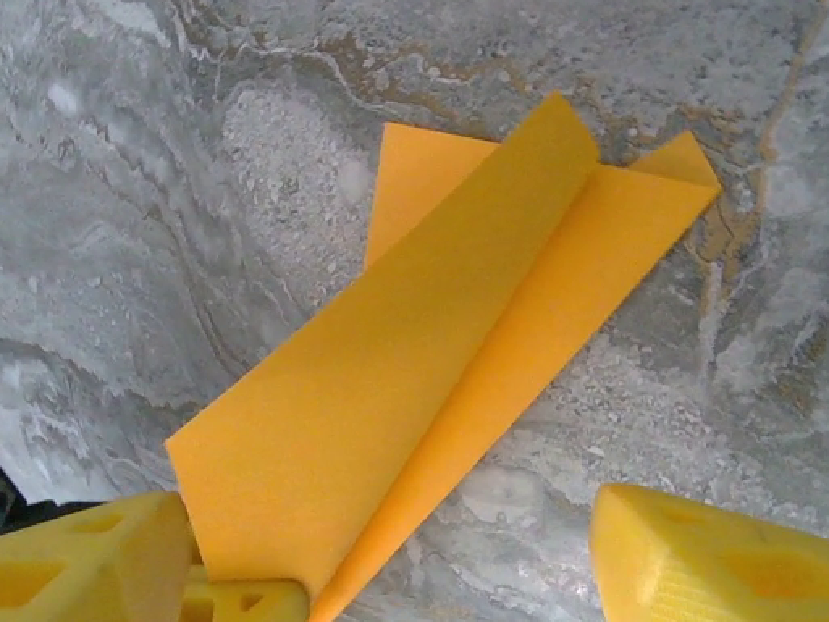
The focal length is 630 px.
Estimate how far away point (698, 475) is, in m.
0.124
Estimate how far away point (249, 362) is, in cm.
22.3
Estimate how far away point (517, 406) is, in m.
0.146
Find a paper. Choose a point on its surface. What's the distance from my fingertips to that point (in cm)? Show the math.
Where the fingertips would meet: pixel (390, 519), depth ≈ 9.3 cm
Paper: pixel (328, 453), depth ≈ 14.1 cm
Ahead = object depth - fingertip depth = 14.1 - 9.3 = 4.8 cm
Right of the fingertips ≈ -1.3 cm
Down from the fingertips ≈ 0.3 cm
Total distance = sqrt(ahead^2 + right^2 + down^2) = sqrt(4.8^2 + (-1.3)^2 + 0.3^2) = 5.0 cm
